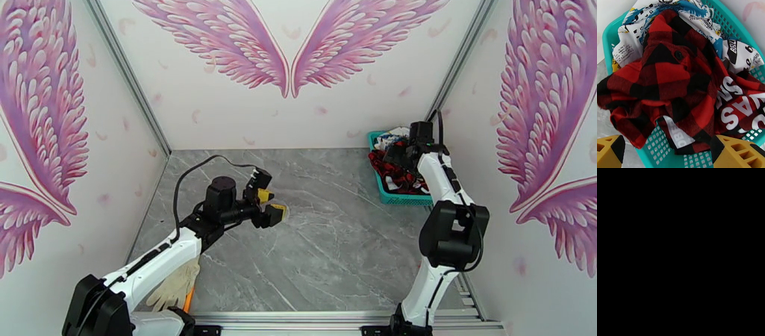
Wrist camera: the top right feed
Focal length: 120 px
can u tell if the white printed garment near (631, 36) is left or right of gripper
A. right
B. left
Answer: B
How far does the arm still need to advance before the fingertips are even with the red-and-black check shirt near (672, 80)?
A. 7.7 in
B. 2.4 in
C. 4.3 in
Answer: B
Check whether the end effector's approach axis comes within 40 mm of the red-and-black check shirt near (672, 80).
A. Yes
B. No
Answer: A
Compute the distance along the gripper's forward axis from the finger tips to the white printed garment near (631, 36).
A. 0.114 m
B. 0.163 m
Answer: B
